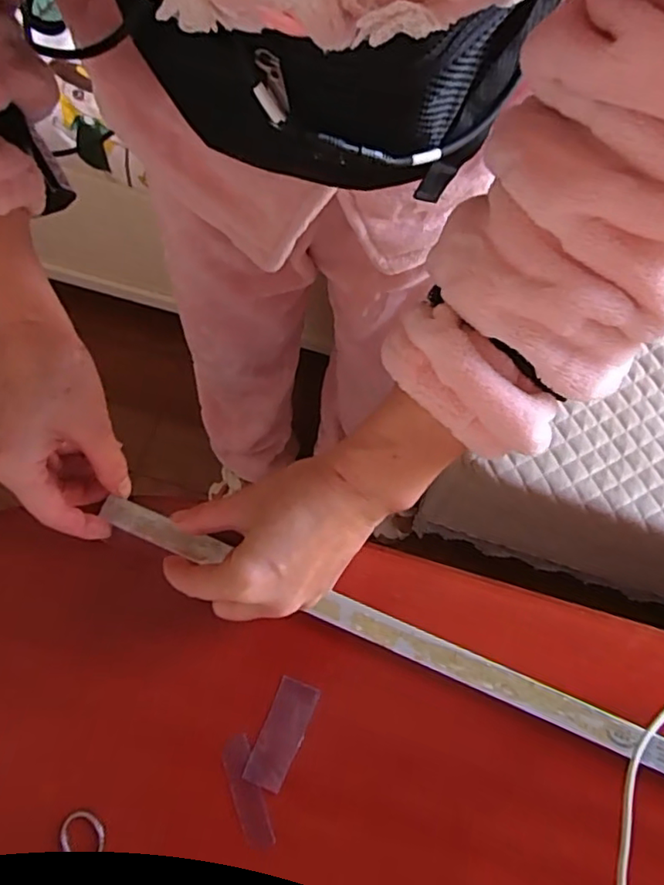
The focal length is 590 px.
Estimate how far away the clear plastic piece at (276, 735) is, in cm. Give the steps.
Endpoints: (303, 683), (258, 788)
Real span ≈ 6.5 cm
Span in pixels = sqrt((303 - 258)^2 + (788 - 683)^2) = 114 px
Distance from the camera = focal length * real span / span in pixels = 590 * 6.5 / 114 = 33.6 cm
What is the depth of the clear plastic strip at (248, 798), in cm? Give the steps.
Endpoints: (231, 738), (262, 849)
Real span ≈ 6.3 cm
Span in pixels = sqrt((262 - 231)^2 + (849 - 738)^2) = 115 px
Distance from the camera = focal length * real span / span in pixels = 590 * 6.3 / 115 = 32.3 cm
